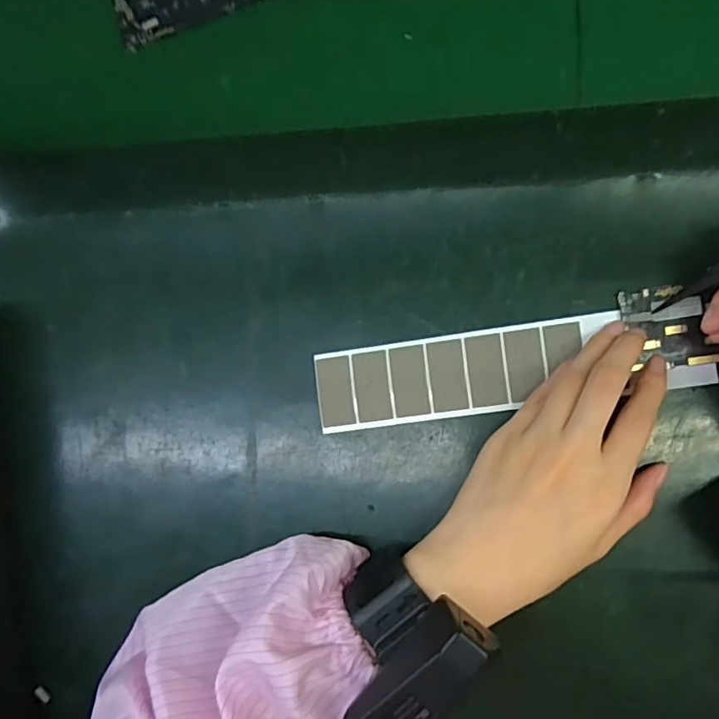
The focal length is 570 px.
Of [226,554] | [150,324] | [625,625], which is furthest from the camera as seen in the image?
[150,324]

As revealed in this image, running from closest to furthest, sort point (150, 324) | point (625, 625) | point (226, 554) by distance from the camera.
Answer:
point (625, 625) → point (226, 554) → point (150, 324)

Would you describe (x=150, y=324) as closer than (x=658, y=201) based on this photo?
No

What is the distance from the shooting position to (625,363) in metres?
0.269

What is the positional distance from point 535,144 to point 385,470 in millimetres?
200

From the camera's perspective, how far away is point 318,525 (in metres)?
0.323

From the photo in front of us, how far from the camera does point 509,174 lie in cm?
32.4

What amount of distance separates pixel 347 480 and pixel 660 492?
0.171 m

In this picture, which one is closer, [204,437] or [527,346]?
[527,346]

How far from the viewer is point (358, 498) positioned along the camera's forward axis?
320mm

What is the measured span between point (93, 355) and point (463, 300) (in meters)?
0.230

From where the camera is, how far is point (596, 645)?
28.4 cm

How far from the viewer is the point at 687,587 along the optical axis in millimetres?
279

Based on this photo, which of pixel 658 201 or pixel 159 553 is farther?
pixel 159 553

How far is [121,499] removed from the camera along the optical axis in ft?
1.161

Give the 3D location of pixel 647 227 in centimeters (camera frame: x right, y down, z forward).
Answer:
(15.7, -7.1, 30.7)

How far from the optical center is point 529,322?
0.315 m

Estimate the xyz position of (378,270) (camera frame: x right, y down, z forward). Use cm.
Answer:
(1.2, -5.1, 33.7)

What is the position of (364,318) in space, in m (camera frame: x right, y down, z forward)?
(0.004, -0.023, 0.336)

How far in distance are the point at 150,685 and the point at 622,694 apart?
0.241 meters

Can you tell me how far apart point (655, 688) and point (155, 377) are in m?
0.336

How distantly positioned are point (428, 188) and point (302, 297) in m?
0.096

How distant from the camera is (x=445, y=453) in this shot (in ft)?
1.031
